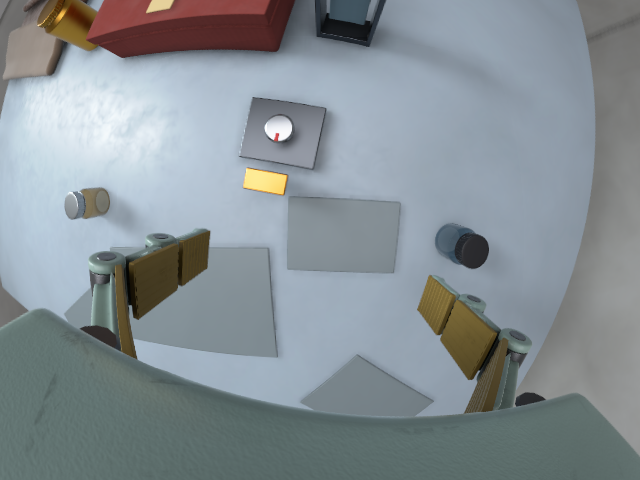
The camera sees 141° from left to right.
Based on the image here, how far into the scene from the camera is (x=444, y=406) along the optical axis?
1.651 ft

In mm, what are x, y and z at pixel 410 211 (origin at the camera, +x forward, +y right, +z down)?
(408, 148, -47)

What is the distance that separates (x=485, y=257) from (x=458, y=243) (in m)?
0.049

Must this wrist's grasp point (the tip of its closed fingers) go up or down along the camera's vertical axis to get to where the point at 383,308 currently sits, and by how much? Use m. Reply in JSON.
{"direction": "down", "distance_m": 0.097}

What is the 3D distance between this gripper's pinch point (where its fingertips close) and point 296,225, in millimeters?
219

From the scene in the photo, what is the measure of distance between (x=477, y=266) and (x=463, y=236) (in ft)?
0.163

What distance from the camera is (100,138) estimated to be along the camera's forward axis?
1.242 ft

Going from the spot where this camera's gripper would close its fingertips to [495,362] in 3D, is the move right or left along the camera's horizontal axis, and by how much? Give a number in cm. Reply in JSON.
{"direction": "right", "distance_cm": 7.6}

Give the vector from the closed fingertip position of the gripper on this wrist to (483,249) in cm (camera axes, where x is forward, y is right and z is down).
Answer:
(12.9, 24.0, -1.2)

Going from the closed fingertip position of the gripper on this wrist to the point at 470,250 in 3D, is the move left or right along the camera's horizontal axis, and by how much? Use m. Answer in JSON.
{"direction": "right", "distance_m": 0.216}

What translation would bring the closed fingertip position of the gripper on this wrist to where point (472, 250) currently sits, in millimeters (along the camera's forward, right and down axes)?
(130, 220, -10)

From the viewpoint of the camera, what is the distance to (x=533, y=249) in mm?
419

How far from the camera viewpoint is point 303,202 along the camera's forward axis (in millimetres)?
402

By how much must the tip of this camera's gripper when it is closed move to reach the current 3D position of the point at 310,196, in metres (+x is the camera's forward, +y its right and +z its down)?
(0.206, -0.013, -0.094)

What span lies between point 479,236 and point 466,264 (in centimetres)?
4.5

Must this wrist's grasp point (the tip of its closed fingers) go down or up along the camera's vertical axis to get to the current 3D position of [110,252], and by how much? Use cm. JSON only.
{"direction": "up", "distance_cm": 1.9}

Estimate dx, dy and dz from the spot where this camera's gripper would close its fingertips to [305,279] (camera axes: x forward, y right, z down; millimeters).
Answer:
(235, -22, 41)

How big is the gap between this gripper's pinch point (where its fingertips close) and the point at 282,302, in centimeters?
26.6

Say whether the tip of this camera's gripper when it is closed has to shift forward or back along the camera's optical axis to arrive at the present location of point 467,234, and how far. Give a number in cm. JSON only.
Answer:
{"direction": "forward", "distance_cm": 14.0}

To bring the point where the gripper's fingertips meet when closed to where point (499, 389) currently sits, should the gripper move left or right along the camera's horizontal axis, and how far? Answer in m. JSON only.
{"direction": "right", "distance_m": 0.064}
